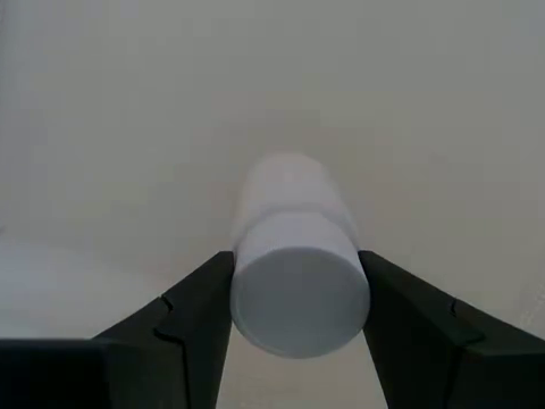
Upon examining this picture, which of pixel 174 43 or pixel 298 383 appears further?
pixel 298 383

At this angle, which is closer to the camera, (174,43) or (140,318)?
(140,318)

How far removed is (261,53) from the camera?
150 millimetres

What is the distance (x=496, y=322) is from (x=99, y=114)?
15.5 centimetres

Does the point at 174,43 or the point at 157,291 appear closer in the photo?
the point at 174,43

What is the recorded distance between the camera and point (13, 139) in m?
0.154

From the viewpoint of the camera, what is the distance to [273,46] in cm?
15.0

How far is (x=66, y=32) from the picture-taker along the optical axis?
14.5 centimetres

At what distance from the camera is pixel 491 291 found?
0.617 feet

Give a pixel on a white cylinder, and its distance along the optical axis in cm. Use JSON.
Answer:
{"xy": [295, 273], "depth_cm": 8.7}

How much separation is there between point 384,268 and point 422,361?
0.090ft

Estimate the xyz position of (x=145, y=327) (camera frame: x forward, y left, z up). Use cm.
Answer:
(6.2, 2.2, -2.1)

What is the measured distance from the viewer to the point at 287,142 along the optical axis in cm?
16.0

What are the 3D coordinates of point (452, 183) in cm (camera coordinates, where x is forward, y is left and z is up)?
(17.1, -8.1, 0.9)

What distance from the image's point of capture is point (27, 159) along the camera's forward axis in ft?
0.515

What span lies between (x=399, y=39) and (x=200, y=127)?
8.9 cm

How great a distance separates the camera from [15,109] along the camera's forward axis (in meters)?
0.151

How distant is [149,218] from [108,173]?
0.089ft
